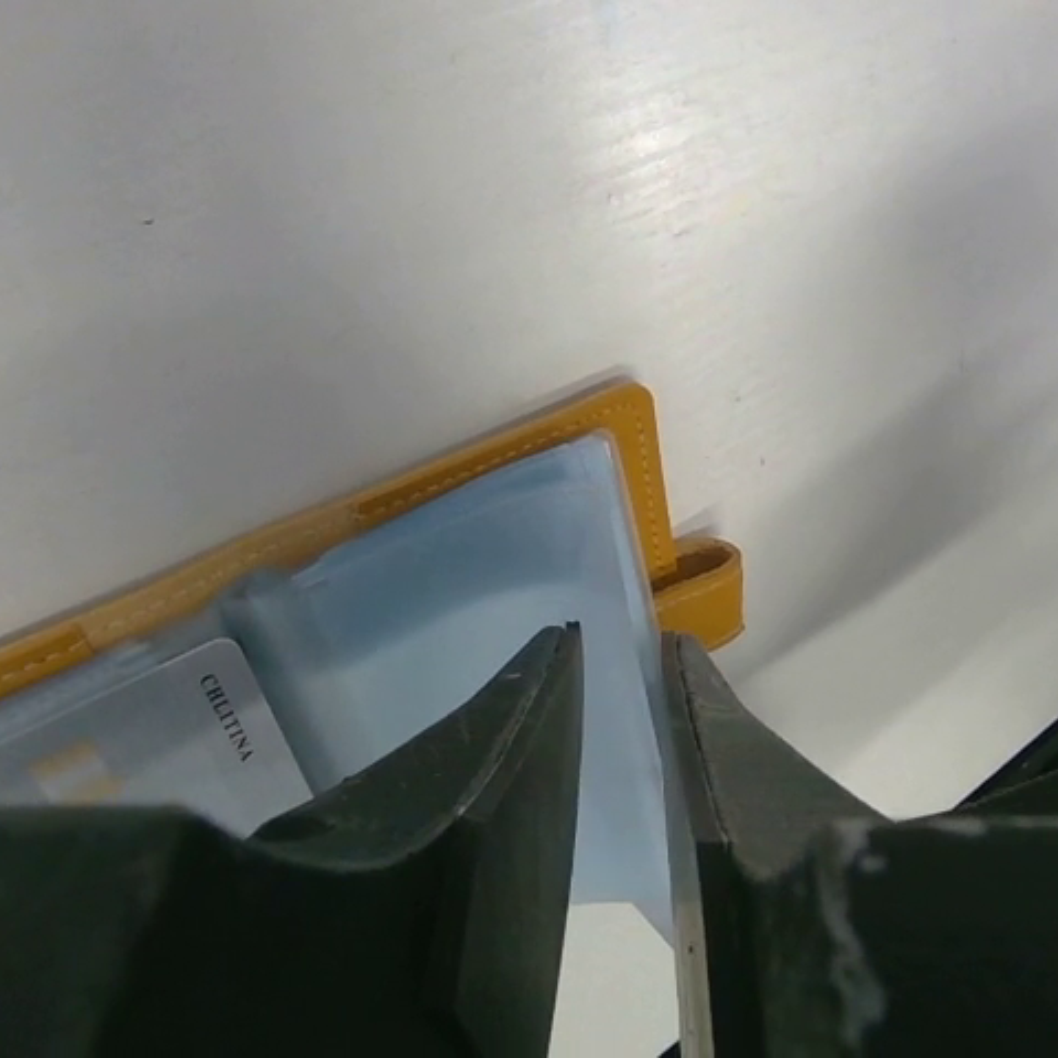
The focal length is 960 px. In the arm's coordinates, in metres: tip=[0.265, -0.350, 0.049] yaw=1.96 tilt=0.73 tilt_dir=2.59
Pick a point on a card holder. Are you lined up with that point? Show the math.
Card holder: at (697, 567)
Where the gripper would land if it went straight down: (525, 564)
Error right in the picture ≈ 0.044 m
Error up in the picture ≈ -0.018 m
Picture right, in the arm's axes = (cos(yaw), sin(yaw)) = (cos(1.96), sin(1.96)) = (-0.379, 0.925)
Picture up, in the arm's axes = (-sin(yaw), cos(yaw)) = (-0.925, -0.379)
Move = error right × picture right + error up × picture up = 0.044 × (-0.379, 0.925) + (-0.018) × (-0.925, -0.379) = (0.000, 0.048) m
Target = tip + move = (0.265, -0.350) + (0.000, 0.048) = (0.265, -0.302) m
Distance to move = √(0.000² + 0.048²) = 0.048 m
Lined up (within 0.02 m)? 0.048 ≥ 0.02, so no
